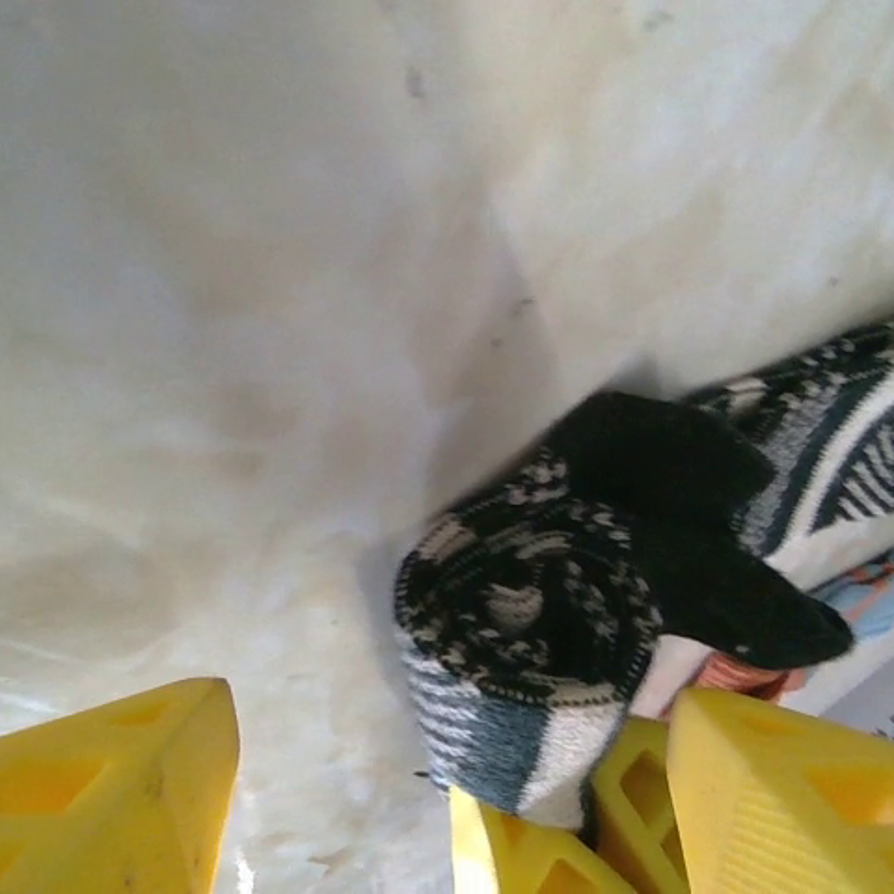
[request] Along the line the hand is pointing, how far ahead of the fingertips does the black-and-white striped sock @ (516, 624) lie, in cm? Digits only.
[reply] 2.0
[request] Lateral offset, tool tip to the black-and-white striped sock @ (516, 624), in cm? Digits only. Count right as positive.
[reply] 1.0
